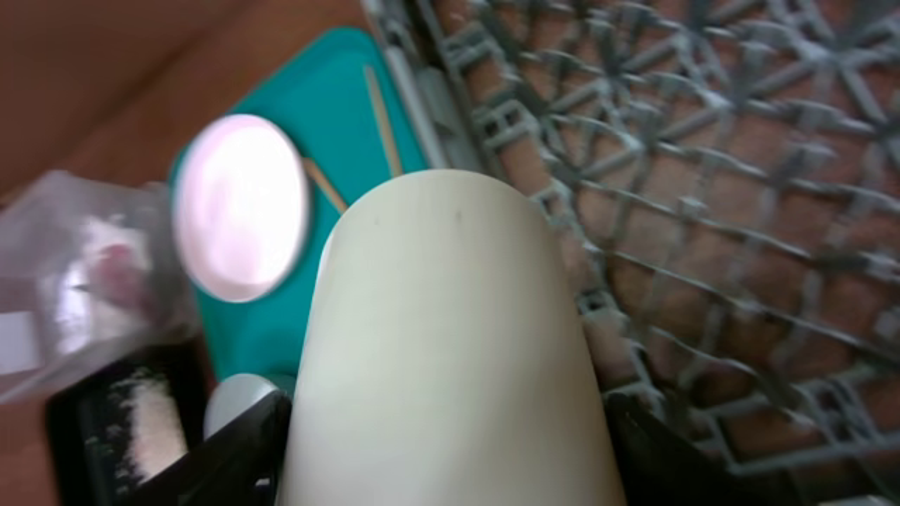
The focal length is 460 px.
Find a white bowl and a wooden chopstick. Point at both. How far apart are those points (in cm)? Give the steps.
White bowl: at (242, 189), depth ≈ 47.1 cm
Wooden chopstick: at (311, 166), depth ≈ 42.7 cm
Difference across the image ≈ 8.6 cm
Depth difference = 47.1 - 42.7 = 4.4 cm
Total distance = √(difference across the image² + depth difference²) = √(8.6² + 4.4²) = 9.7 cm
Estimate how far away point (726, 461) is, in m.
0.273
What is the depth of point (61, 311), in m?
0.633
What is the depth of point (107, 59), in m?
0.497
